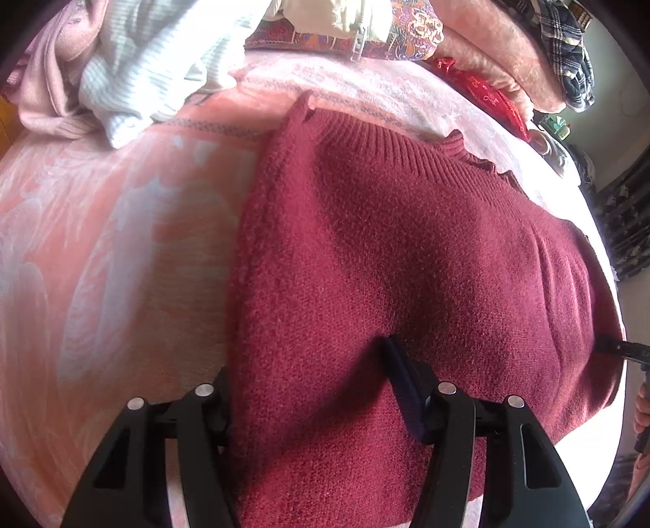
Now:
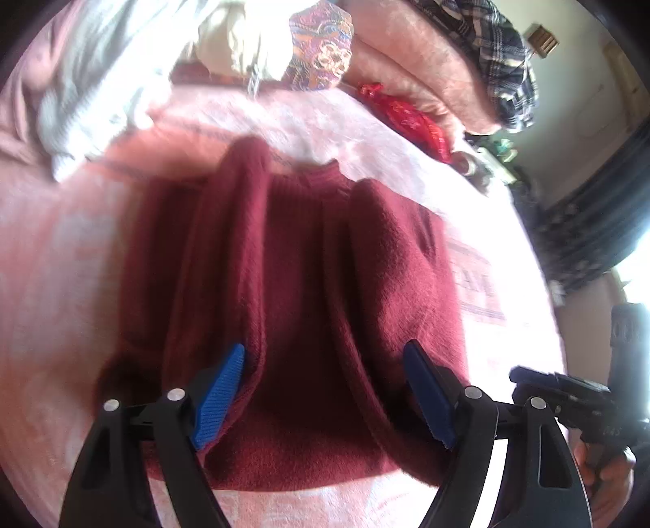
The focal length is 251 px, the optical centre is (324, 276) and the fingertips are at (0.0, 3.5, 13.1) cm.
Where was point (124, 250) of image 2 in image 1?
[234, 219]
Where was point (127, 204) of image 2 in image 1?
[228, 163]
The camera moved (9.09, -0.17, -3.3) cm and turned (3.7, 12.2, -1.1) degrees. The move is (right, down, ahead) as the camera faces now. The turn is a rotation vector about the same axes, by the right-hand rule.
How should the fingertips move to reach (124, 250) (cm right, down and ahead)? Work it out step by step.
Match in image 1: (234, 219)
Lens distortion: too large to triangulate
Depth: about 16.1 cm
Right of the camera: about -17.0 cm
Down from the camera: about -2.2 cm
Offset = (right, down, depth) - fingertips = (-17.0, -2.2, 16.1) - (0.0, 3.5, 13.1) = (-17.0, -5.7, 3.0) cm
If I closed now, would that point be between the fingertips? no
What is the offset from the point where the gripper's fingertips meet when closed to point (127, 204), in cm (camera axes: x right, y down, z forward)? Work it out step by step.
Match in image 1: (228, 163)
Lens distortion: too large to triangulate
Depth: about 17.6 cm
Right of the camera: about -18.8 cm
Down from the camera: about -6.9 cm
Offset = (right, down, depth) - fingertips = (-18.8, -6.9, 17.6) - (0.0, 3.5, 13.1) = (-18.8, -10.4, 4.5) cm
If I closed now, would that point be between the fingertips? no
